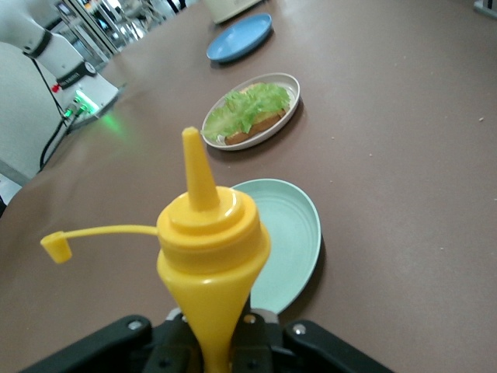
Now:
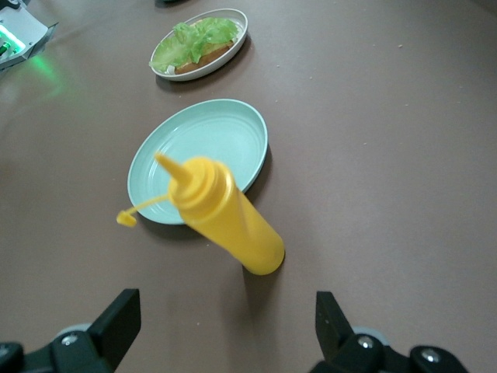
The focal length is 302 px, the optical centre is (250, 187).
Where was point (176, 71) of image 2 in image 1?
[226, 141]
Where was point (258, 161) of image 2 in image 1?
[310, 257]
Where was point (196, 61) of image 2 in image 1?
[246, 130]
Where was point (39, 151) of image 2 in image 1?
[97, 214]
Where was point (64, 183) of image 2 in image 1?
[115, 253]
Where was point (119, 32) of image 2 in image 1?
[177, 93]
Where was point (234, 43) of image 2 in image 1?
[285, 112]
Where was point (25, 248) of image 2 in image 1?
[74, 322]
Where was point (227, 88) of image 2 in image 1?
[278, 161]
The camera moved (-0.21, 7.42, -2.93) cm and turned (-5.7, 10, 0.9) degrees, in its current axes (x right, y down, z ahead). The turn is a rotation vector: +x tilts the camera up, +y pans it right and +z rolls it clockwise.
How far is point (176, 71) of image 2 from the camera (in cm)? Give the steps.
Same point in image 1: (226, 141)
Lens distortion: small
Without the rotation = (226, 141) rotated by (5.7, -10, -0.9) degrees = (170, 109)
Parallax in y = 109 − 71 = 38 px
Pixels from centre = 109 − 187 = -78 px
Depth = (focal length × move down − pixels from centre × move ahead) / parallax = (302 × 7.42 − (-78) × (-2.93)) / 38 = (2240.84 − 228.54) / 38 = 2012.3 / 38 = 53.0 cm
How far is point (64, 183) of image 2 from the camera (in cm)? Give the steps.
Same point in image 1: (115, 253)
Lens distortion: small
Without the rotation = (115, 253) rotated by (5.7, -10, -0.9) degrees = (50, 230)
Parallax in y = 230 − 183 = 47 px
Pixels from centre = 230 − 187 = 43 px
Depth = (focal length × move down − pixels from centre × move ahead) / parallax = (302 × 7.42 − 43 × (-2.93)) / 47 = (2240.84 − (-125.99)) / 47 = 2366.83 / 47 = 50.4 cm
